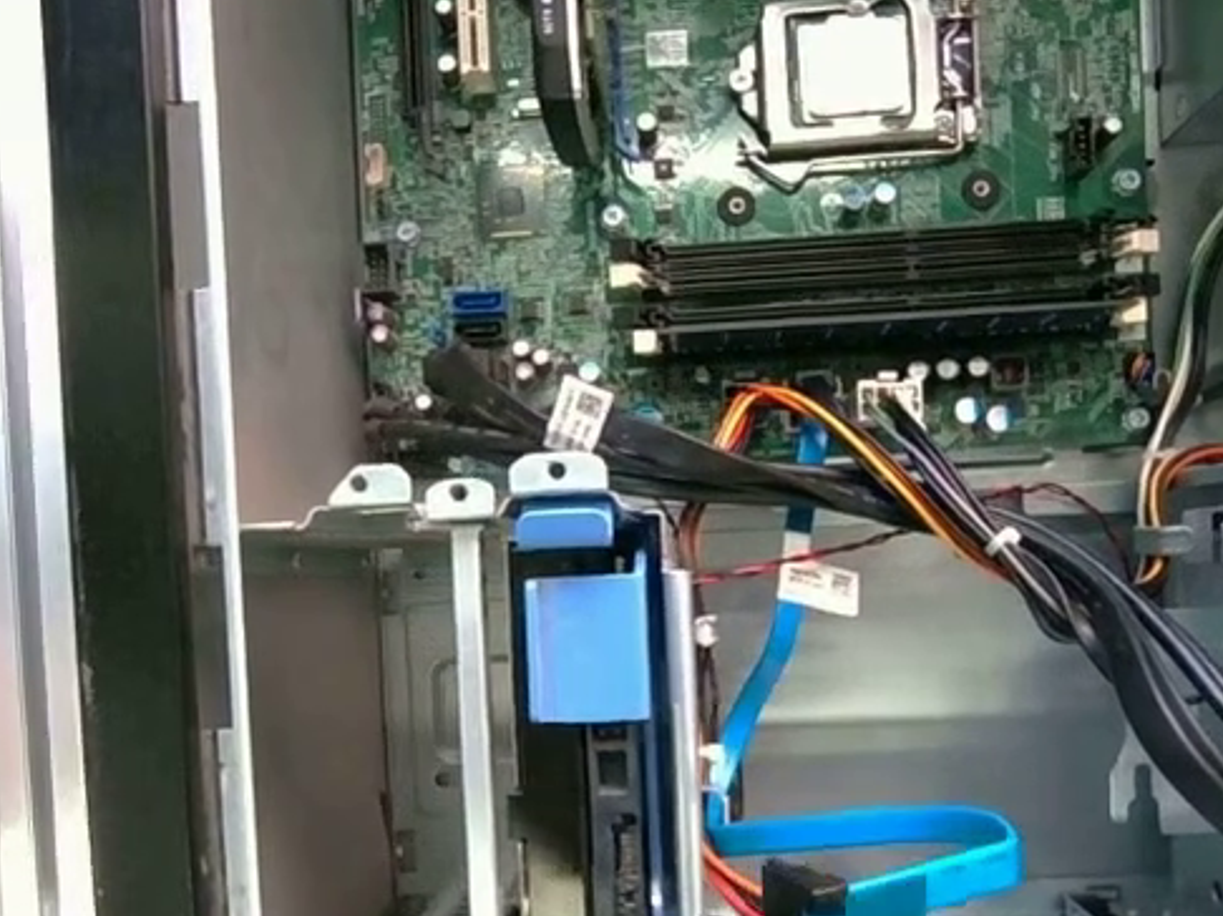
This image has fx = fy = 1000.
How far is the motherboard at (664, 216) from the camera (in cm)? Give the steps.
Actual span ≈ 24.2 cm
Endpoints: (363, 216), (1148, 216)
Span in pixels = 1148 - 363 = 785 px
Depth = focal length * actual span / span in pixels = 1000 * 24.2 / 785 = 30.8 cm
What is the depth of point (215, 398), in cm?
17.1
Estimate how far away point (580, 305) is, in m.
0.313
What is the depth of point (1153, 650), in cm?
22.7
